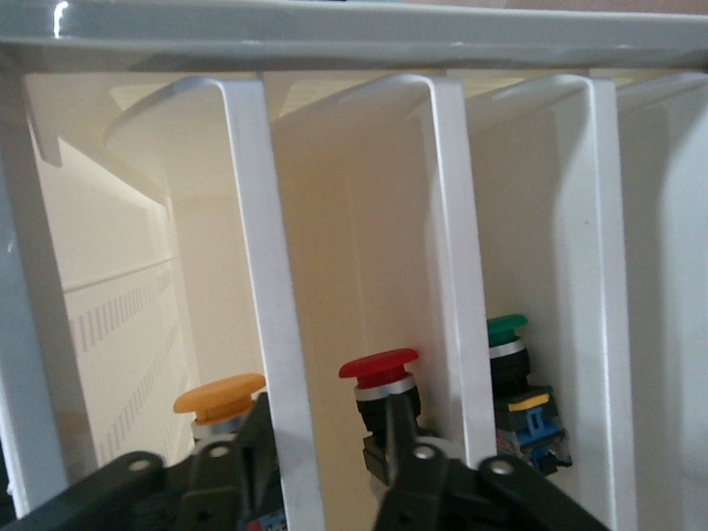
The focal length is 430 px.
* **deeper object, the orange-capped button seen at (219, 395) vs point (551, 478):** point (551, 478)
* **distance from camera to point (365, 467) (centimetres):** 21.4
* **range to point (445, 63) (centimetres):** 14.4
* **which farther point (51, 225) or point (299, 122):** point (299, 122)
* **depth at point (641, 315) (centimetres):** 23.1
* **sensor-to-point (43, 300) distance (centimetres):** 11.2
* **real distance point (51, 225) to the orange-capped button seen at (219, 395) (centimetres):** 8.6
